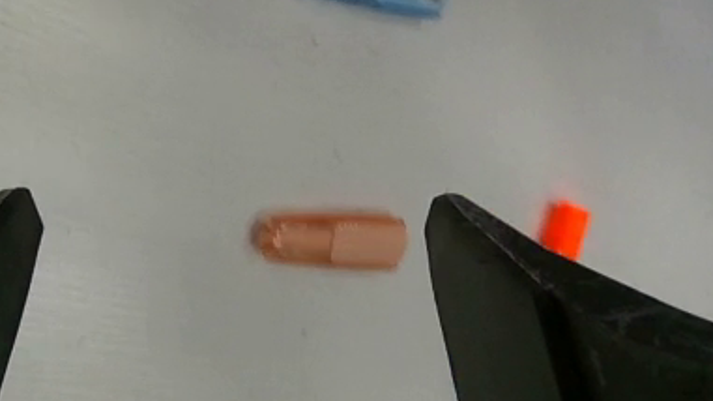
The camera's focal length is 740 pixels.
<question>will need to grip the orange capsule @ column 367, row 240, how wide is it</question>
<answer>2.4 centimeters</answer>
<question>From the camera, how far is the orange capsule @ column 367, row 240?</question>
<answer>35.5 centimeters</answer>
